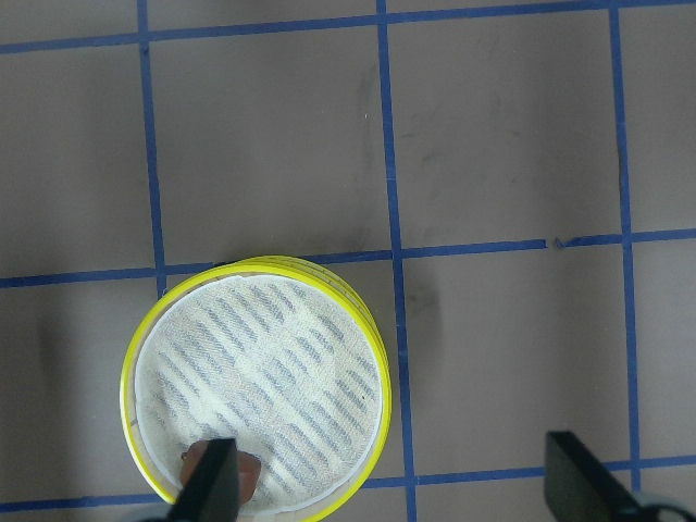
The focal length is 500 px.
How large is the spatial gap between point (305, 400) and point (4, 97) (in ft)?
1.423

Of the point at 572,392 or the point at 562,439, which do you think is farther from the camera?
the point at 572,392

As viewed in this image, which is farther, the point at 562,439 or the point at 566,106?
the point at 566,106

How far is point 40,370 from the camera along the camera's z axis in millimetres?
524

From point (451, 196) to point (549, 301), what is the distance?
0.493ft

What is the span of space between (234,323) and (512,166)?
1.041ft

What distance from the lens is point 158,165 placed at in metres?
0.516

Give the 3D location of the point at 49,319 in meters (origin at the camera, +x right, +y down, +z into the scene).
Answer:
(-0.318, 0.064, 0.522)

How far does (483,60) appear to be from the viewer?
1.681ft

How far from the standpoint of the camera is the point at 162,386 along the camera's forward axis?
0.441 metres

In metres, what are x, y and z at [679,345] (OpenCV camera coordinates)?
(0.340, 0.092, 0.525)

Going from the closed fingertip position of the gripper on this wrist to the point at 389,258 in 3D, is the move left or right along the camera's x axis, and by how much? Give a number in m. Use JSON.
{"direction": "right", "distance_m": 0.026}

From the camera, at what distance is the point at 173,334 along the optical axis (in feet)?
1.438

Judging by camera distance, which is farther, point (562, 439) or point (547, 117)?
point (547, 117)

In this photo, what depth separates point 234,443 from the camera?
0.144m

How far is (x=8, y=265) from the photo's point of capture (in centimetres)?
51.9

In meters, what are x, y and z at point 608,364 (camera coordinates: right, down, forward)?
(0.266, 0.112, 0.526)

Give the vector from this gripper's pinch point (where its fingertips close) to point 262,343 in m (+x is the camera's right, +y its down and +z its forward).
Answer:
(-0.091, 0.015, 0.280)

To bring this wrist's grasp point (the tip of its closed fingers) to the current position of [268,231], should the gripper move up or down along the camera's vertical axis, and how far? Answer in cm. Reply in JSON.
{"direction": "up", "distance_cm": 8.8}

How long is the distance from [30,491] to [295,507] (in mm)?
311

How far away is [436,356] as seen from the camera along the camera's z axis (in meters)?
0.526

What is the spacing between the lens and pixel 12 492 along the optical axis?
53.0 centimetres

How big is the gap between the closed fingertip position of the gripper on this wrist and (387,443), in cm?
39.6

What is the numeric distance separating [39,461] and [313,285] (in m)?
0.378

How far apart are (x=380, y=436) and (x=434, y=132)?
0.986 ft
